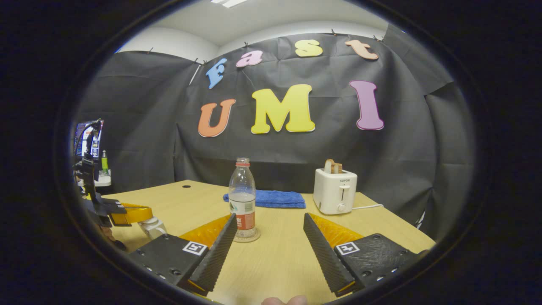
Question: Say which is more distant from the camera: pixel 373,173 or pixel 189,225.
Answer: pixel 373,173

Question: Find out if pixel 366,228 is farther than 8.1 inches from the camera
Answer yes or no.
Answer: yes

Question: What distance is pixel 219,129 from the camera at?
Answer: 34 inches

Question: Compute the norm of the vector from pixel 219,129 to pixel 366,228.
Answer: 38 inches

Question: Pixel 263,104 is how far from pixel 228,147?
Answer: 14 inches

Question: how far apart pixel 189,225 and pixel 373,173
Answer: 31 inches

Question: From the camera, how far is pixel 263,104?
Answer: 30 inches

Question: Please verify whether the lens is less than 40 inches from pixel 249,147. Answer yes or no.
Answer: yes

